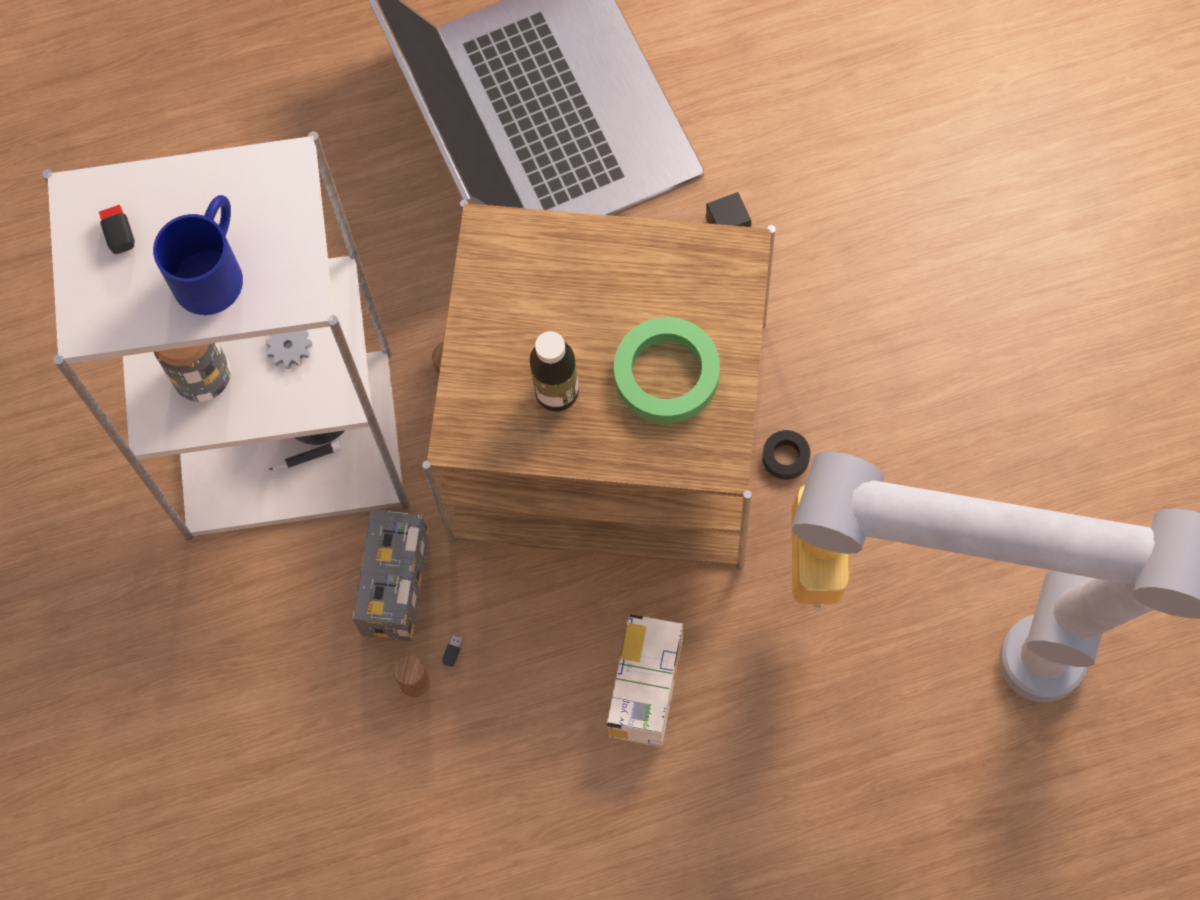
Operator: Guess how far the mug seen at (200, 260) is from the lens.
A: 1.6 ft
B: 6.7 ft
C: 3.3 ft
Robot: B
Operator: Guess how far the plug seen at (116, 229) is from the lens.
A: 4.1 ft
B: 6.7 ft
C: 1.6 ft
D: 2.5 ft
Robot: B
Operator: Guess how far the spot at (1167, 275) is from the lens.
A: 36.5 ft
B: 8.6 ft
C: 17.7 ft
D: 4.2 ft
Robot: B
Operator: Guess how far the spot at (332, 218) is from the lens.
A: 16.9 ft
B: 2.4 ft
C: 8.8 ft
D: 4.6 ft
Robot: C
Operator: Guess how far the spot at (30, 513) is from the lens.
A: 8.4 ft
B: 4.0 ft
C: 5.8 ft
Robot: A
